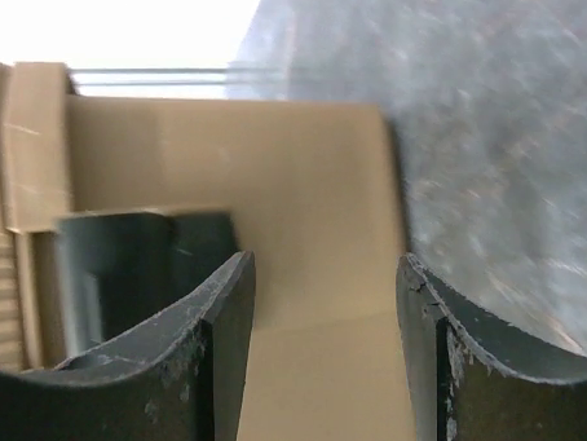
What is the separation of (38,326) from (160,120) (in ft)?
0.31

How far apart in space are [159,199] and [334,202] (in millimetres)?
81

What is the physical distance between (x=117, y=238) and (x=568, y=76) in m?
0.16

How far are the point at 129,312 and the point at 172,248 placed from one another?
27 mm

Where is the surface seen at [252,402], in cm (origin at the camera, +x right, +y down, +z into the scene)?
(-1.7, 7.9, 22.4)

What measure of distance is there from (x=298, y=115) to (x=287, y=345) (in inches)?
4.24

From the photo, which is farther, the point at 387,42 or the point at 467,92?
the point at 387,42

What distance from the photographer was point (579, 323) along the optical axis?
0.529 feet

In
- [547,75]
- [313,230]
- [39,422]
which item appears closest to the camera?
[39,422]

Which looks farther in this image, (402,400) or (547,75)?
(402,400)

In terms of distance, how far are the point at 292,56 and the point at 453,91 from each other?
0.24 metres

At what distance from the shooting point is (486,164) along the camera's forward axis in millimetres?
198

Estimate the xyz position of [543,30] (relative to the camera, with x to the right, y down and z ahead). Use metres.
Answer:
(0.084, -0.064, 0.162)

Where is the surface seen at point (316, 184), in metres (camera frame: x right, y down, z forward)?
(0.011, -0.017, 0.242)

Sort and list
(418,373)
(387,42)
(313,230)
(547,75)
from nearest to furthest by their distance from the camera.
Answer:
1. (418,373)
2. (547,75)
3. (313,230)
4. (387,42)

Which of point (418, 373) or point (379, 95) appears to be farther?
point (379, 95)

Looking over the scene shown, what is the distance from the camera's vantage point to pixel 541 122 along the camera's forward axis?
0.549ft

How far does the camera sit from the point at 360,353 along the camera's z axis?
0.24 m

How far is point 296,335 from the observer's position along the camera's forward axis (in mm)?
232

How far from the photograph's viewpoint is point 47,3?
0.56 meters

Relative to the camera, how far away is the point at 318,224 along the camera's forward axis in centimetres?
24.1

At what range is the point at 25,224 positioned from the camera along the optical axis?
182 millimetres

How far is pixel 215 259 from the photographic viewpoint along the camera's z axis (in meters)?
0.20
